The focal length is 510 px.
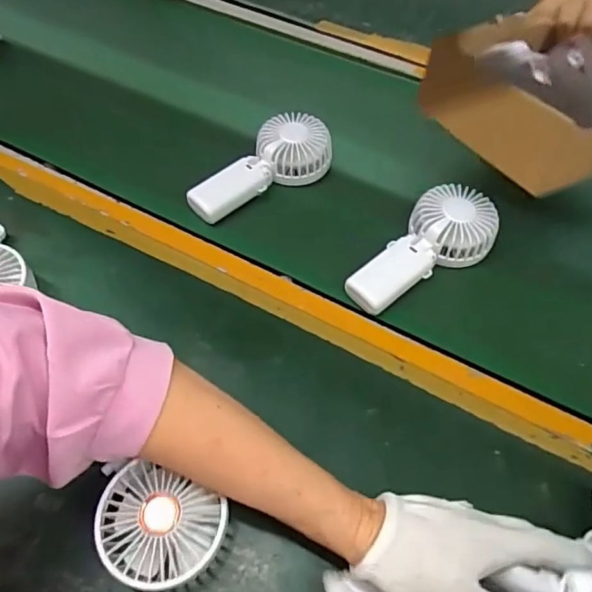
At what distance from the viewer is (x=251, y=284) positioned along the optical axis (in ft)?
1.64

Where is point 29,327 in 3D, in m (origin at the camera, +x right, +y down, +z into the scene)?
(-0.147, 0.017, 0.279)

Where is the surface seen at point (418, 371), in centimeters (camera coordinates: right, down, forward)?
(11.0, 6.8, 45.4)

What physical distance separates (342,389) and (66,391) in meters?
0.23

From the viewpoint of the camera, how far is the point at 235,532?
380 mm

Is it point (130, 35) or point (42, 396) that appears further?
point (130, 35)

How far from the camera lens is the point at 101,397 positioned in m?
0.29

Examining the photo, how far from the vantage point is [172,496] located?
13.89 inches

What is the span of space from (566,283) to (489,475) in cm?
22.1

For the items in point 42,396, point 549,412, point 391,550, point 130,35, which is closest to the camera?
point 42,396

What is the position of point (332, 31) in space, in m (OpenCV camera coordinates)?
(0.056, -0.405, 0.777)

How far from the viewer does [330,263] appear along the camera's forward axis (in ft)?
1.72

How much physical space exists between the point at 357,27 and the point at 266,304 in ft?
1.72

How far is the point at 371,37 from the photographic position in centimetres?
76.9

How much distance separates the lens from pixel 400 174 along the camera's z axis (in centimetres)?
61.3

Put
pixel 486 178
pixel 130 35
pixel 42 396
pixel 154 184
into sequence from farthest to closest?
pixel 130 35 > pixel 154 184 > pixel 486 178 > pixel 42 396

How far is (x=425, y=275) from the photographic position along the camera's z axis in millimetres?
507

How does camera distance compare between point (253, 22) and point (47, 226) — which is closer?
point (47, 226)

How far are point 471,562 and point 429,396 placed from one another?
0.521 ft

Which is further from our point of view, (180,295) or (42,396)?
(180,295)

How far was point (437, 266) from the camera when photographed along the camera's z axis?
1.717 feet

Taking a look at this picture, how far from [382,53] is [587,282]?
0.45 meters

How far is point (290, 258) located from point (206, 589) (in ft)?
0.99
